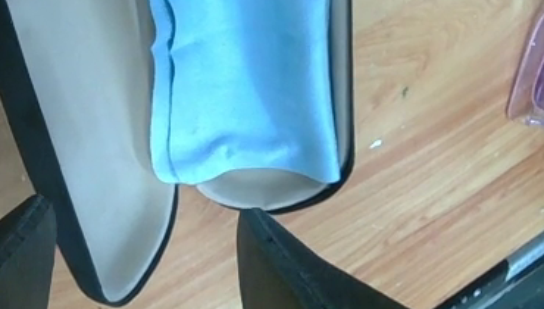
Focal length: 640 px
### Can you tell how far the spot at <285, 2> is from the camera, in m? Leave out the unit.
0.188

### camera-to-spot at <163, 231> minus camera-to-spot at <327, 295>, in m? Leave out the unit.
0.130

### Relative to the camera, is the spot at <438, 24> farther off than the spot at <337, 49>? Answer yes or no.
yes

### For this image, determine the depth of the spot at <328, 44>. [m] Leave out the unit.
0.200

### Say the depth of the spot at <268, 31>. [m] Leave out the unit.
0.194

